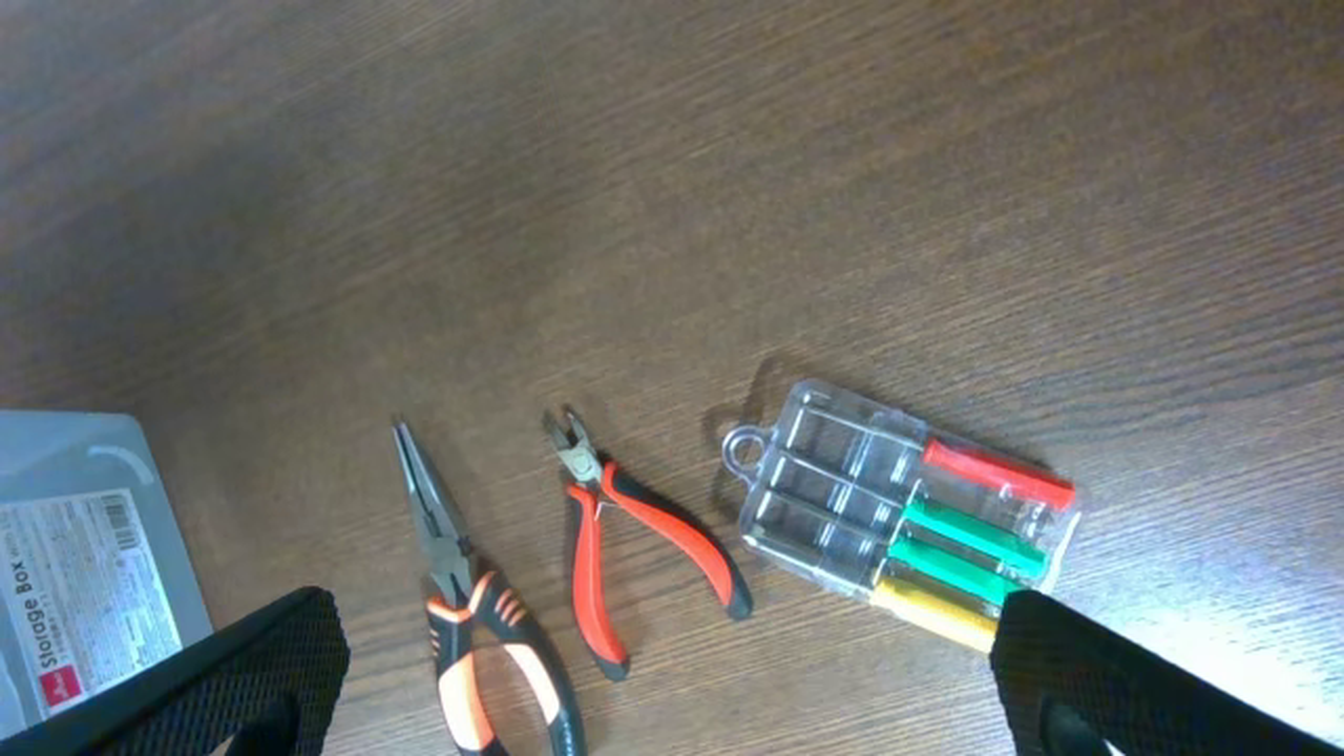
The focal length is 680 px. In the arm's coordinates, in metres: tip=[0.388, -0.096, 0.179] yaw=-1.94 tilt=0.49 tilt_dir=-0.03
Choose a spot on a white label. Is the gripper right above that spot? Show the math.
White label: pixel (91, 616)
Spot straight below the gripper: (748, 478)
Error right in the picture ~ -0.254 m
Error up in the picture ~ -0.056 m
Picture right, in the arm's axes = (cos(yaw), sin(yaw)) = (cos(-1.94), sin(-1.94)) = (-0.361, -0.933)
Picture up, in the arm's axes = (-sin(yaw), cos(yaw)) = (0.933, -0.361)
Move = error right * picture right + error up * picture up = -0.254 * (-0.361, -0.933) + (-0.056) * (0.933, -0.361) = (0.039, 0.257) m
Goal = tip + move = (0.388, -0.096) + (0.039, 0.257) = (0.427, 0.161) m
Distance to move = sqrt(0.039**2 + 0.257**2) = 0.260 m
Lined up (within 0.02 m)? 0.260 >= 0.02, so no
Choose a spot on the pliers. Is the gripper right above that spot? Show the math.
Pliers: pixel (599, 486)
Spot straight below the gripper: (748, 478)
Error right in the picture ~ -0.061 m
Error up in the picture ~ -0.004 m
Picture right, in the arm's axes = (cos(yaw), sin(yaw)) = (cos(-1.94), sin(-1.94)) = (-0.361, -0.933)
Picture up, in the arm's axes = (-sin(yaw), cos(yaw)) = (0.933, -0.361)
Move = error right * picture right + error up * picture up = -0.061 * (-0.361, -0.933) + (-0.004) * (0.933, -0.361) = (0.018, 0.058) m
Goal = tip + move = (0.388, -0.096) + (0.018, 0.058) = (0.406, -0.038) m
Distance to move = sqrt(0.018**2 + 0.058**2) = 0.061 m
Lined up (within 0.02 m)? 0.061 >= 0.02, so no
